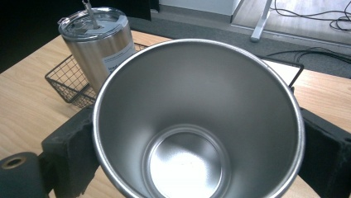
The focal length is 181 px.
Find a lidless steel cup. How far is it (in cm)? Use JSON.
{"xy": [199, 123], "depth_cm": 11.8}
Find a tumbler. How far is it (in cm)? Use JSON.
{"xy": [97, 40], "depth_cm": 21.7}
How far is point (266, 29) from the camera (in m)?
1.594
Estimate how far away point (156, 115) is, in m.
0.106
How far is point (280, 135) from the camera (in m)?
0.076
